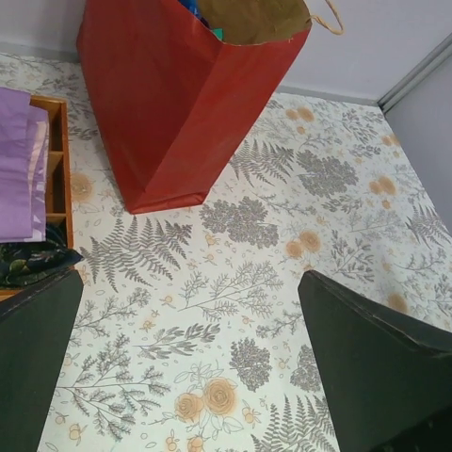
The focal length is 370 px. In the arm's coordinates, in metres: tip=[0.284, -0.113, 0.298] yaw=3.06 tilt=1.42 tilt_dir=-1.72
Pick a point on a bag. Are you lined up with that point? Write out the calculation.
Bag: at (178, 94)
Where the gripper would land, going straight down: (89, 378)
Error right in the image ≈ 0.023 m
Error up in the image ≈ 0.225 m
Image right, in the arm's axes = (cos(yaw), sin(yaw)) = (cos(3.06), sin(3.06)) = (-0.997, 0.082)
Image up, in the arm's axes = (-sin(yaw), cos(yaw)) = (-0.082, -0.997)
Move = error right × image right + error up × image up = 0.023 × (-0.997, 0.082) + 0.225 × (-0.082, -0.997) = (-0.041, -0.222) m
New position = tip + move = (0.284, -0.113) + (-0.041, -0.222) = (0.243, -0.335) m
Distance to move = √((-0.041)² + (-0.222)²) = 0.226 m
Lined up (within 0.02 m)? 0.226 ≥ 0.02, so no
